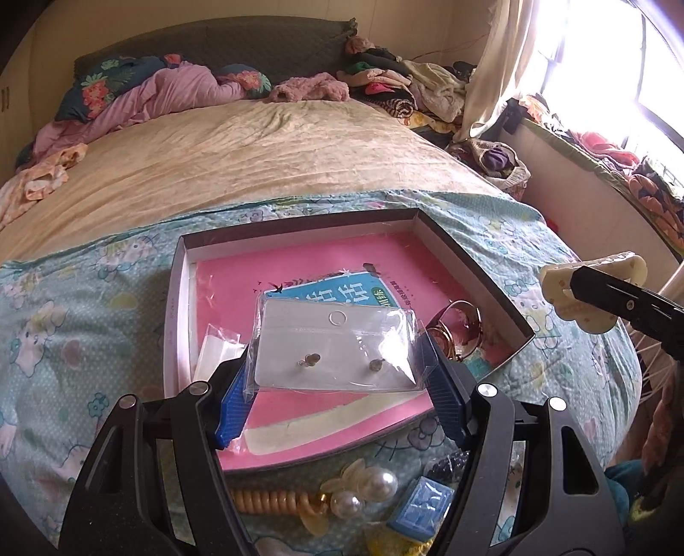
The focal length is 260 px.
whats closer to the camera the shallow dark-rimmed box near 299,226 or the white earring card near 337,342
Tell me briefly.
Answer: The white earring card is closer.
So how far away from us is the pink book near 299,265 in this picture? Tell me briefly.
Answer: It's 27.8 cm away.
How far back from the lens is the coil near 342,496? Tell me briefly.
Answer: It's 11.0 cm away.
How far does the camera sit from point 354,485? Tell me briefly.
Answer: Somewhere near 11.4 cm.
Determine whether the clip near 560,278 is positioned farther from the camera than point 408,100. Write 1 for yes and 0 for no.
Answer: 0
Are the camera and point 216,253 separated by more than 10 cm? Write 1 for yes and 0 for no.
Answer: 1
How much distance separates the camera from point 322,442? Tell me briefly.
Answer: Its depth is about 15.1 cm.
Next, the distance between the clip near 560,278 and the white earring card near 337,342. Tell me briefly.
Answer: About 13.2 cm.
